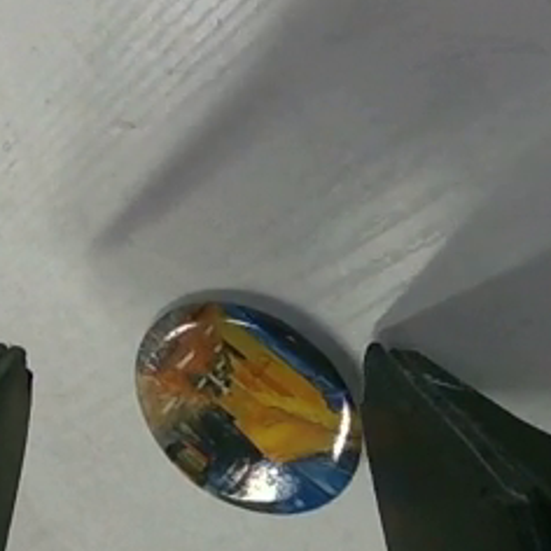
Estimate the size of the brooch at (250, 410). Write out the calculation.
Physical size ≈ 4.4 cm
Edge pixels: (159, 319), (335, 495)
Apparent size = √((335 − 159)² + (495 − 319)²) = 249 px
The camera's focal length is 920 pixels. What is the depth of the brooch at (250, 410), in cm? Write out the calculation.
Depth = focal length × physical size / apparent size = 920 × 4.4 / 249 = 16.3 cm
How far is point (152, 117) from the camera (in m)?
0.144
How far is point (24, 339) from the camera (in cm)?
18.5
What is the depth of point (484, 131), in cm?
12.4
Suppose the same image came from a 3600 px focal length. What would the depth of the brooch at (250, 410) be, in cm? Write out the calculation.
Depth = focal length × physical size / apparent size = 3600 × 4.4 / 249 = 63.6 cm
